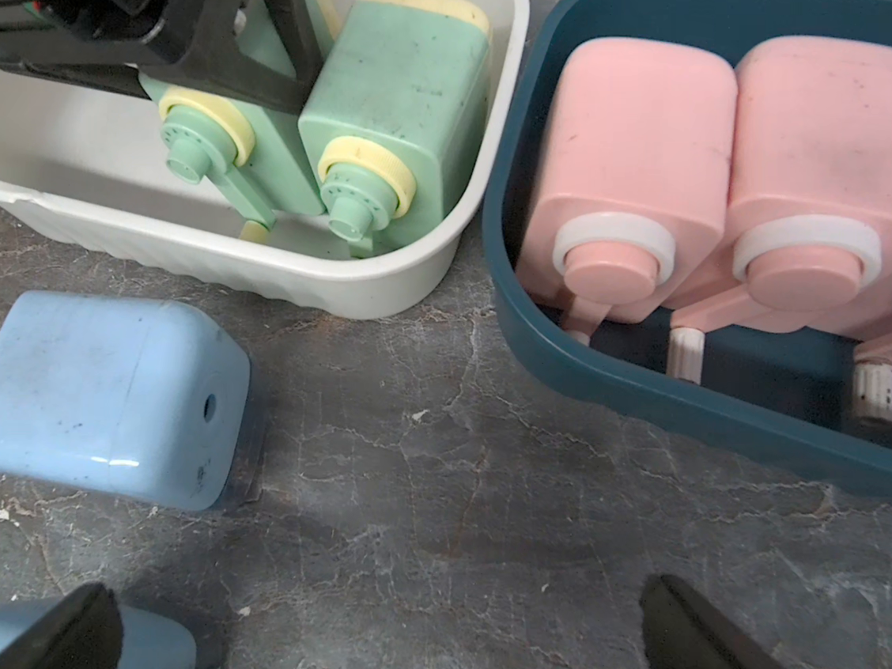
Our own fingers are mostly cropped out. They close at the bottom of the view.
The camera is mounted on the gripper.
Which direction along each gripper axis, and how far, to get the fingertips on the dark blue tray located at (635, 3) (millimeters)? 105 millimeters right, 100 millimeters up, 187 millimeters forward
distance camera the white bin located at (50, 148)
Report lengths in millimeters. 290 millimeters
For alignment with the white bin, what lateral step should the arm take (millimeters)? 180 millimeters left
